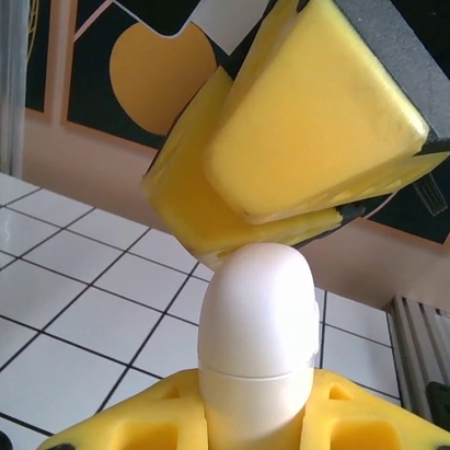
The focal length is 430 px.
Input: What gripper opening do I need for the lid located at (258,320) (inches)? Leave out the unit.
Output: 0.8
